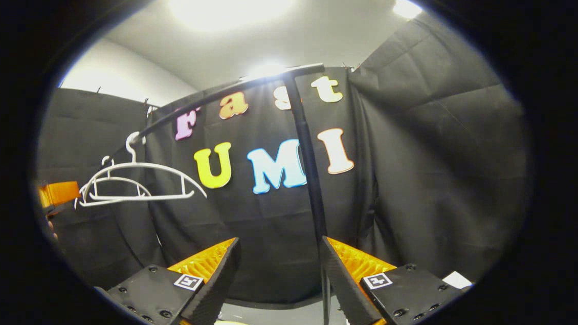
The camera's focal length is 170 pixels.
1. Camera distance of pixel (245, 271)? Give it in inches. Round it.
Maybe 32 in.
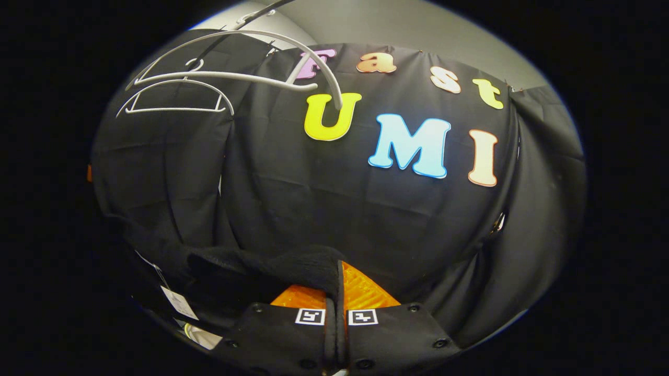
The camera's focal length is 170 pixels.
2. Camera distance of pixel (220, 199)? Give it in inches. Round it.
Maybe 36 in.
